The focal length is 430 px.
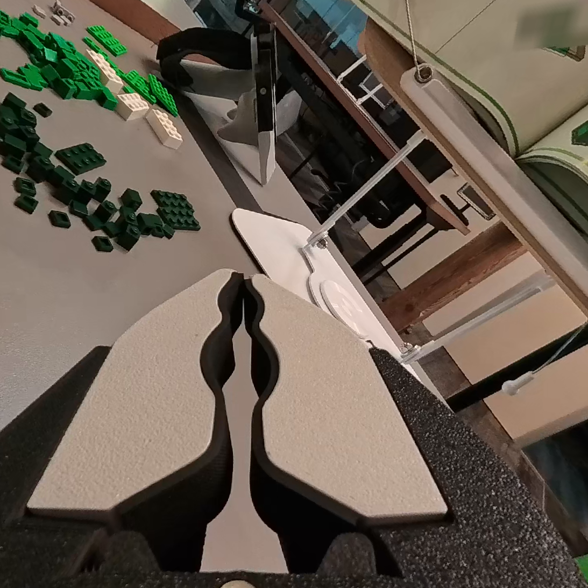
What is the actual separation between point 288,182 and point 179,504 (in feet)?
1.732

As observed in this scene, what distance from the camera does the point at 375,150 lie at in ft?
5.578

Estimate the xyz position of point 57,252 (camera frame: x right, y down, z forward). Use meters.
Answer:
(-0.108, -0.019, 0.184)

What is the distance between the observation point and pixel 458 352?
369.3cm

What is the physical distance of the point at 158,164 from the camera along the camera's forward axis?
31.7 centimetres

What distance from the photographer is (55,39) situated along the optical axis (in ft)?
0.921

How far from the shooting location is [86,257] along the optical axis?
7.77 inches

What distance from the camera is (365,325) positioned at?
0.402 m

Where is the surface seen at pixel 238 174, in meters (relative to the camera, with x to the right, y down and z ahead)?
(-0.060, -0.121, 0.439)

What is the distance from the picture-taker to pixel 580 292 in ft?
1.001

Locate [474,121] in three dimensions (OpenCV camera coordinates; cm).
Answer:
(11.4, -11.2, 30.3)

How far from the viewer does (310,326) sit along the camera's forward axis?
103mm

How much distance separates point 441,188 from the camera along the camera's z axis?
3604mm
